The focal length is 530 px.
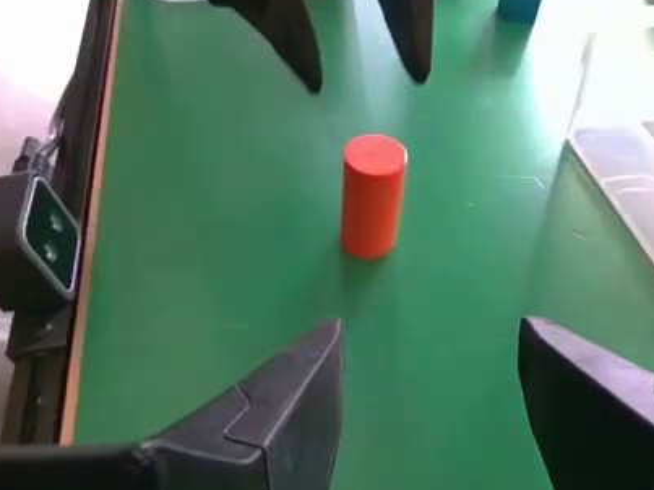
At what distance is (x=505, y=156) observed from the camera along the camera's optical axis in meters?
0.334

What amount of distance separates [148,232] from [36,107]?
5.575 feet

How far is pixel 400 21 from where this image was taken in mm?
218

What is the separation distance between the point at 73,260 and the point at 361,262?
0.455 feet

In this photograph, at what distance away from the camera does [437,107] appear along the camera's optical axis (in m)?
0.369

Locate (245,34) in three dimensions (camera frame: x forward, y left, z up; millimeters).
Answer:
(430, 63, 167)

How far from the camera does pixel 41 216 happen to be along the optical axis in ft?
0.802

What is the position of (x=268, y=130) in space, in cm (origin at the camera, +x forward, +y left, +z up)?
(35.1, 3.7, 7.4)

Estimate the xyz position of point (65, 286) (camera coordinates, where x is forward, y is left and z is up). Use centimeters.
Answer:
(25.1, 11.6, -1.9)

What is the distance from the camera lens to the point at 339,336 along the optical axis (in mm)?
101

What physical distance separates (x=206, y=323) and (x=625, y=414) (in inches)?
8.50

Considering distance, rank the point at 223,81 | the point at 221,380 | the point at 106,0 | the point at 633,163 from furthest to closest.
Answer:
the point at 106,0 → the point at 223,81 → the point at 633,163 → the point at 221,380

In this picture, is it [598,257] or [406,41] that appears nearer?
[406,41]

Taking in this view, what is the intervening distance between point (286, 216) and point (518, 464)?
17.3cm

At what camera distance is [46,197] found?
253 millimetres

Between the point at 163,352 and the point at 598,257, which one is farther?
the point at 598,257

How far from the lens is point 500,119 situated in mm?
361

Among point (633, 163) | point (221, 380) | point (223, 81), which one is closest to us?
point (221, 380)

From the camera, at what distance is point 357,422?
8.80 inches

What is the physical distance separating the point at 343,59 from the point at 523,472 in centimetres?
31.8

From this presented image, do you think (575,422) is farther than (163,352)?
No

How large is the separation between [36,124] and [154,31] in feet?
4.789

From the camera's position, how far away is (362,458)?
0.702ft
